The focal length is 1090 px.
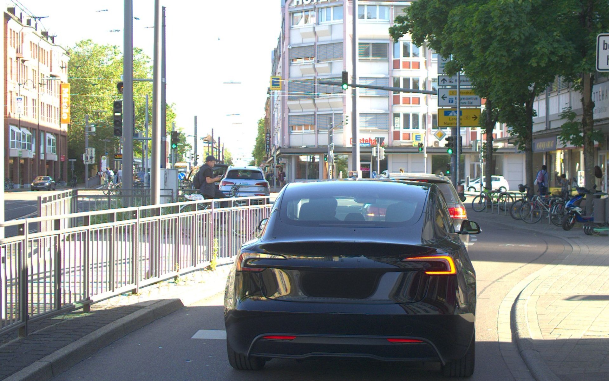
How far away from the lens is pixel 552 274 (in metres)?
16.0

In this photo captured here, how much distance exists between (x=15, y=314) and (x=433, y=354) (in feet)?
11.0

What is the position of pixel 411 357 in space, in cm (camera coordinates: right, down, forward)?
(72, 112, 719)

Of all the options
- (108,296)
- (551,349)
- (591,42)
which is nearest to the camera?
(551,349)

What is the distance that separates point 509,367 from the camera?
865 cm

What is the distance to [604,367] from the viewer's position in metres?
8.42

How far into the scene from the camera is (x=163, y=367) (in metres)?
8.40

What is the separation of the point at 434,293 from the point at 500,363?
6.10ft

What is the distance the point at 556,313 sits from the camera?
1164 centimetres

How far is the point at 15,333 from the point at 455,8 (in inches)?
1116

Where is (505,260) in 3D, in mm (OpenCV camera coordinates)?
(3406, 1224, 18269)

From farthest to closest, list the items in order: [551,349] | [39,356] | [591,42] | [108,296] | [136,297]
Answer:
[591,42]
[136,297]
[108,296]
[551,349]
[39,356]

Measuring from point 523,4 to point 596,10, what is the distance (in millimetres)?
3705

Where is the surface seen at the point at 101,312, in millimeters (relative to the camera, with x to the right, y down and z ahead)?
(-1924, 1196, 10398)

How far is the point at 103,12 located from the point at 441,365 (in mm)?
24210

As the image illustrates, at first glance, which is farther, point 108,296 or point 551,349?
point 108,296

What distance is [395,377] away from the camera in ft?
25.4

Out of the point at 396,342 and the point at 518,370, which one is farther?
the point at 518,370

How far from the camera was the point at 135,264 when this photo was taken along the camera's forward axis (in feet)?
37.6

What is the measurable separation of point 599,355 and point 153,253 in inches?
199

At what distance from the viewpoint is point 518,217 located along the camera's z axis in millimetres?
36446

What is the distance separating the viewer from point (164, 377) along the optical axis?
7.96 meters

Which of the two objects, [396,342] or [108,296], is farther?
[108,296]
